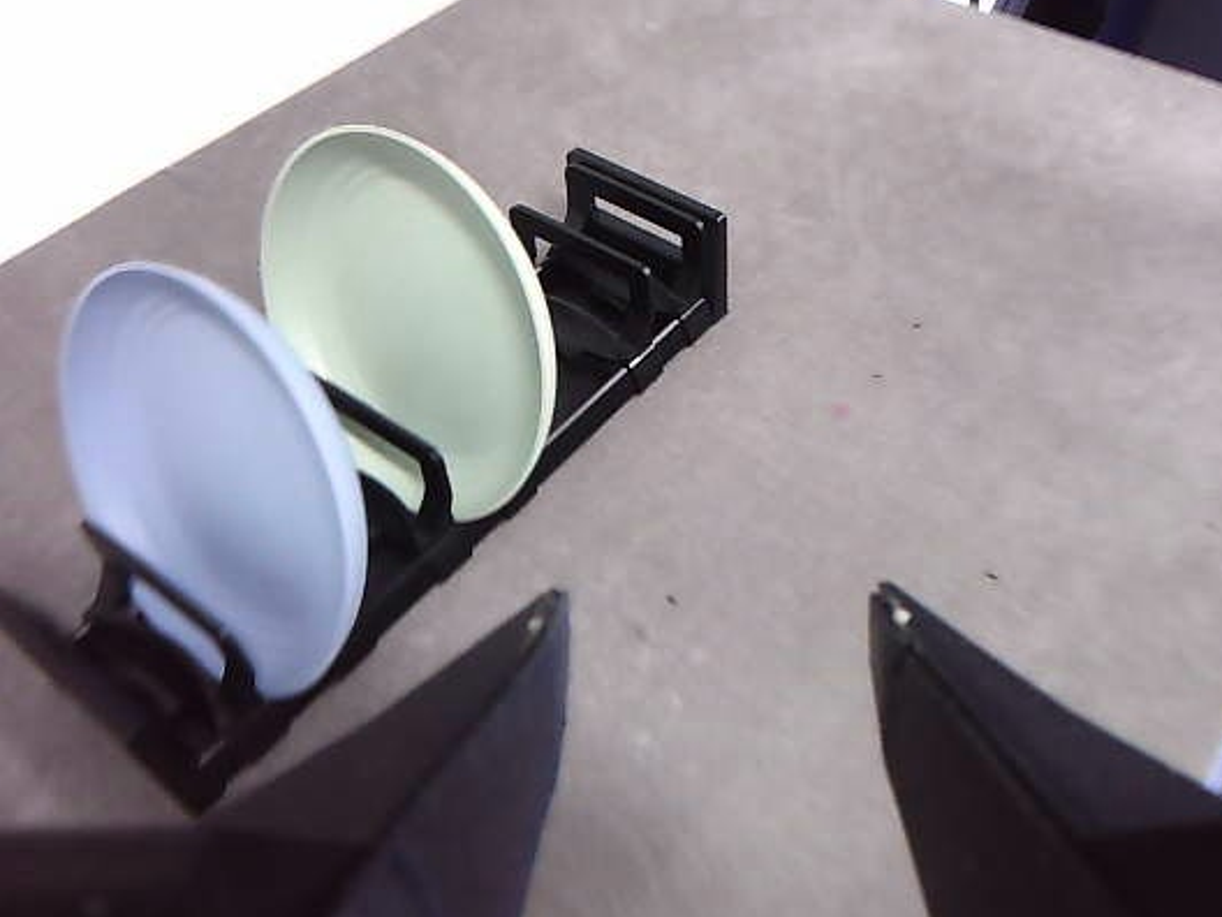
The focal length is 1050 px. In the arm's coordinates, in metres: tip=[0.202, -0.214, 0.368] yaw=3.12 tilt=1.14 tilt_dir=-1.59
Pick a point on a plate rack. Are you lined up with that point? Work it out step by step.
Plate rack: at (433, 475)
Spot straight below the gripper: below the image
Gap right in the image ≈ -0.148 m
Gap up in the image ≈ 0.280 m
Image right, in the arm's axes = (cos(yaw), sin(yaw)) = (cos(3.12), sin(3.12)) = (-1.000, 0.022)
Image up, in the arm's axes = (-sin(yaw), cos(yaw)) = (-0.022, -1.000)
Move = gap right × image right + gap up × image up = -0.148 × (-1.000, 0.022) + 0.280 × (-0.022, -1.000) = (0.142, -0.283) m
Goal = tip + move = (0.202, -0.214) + (0.142, -0.283) = (0.344, -0.497) m
Distance to move = √(0.142² + (-0.283)²) = 0.317 m
Lined up (within 0.02 m)? 0.317 ≥ 0.02, so no
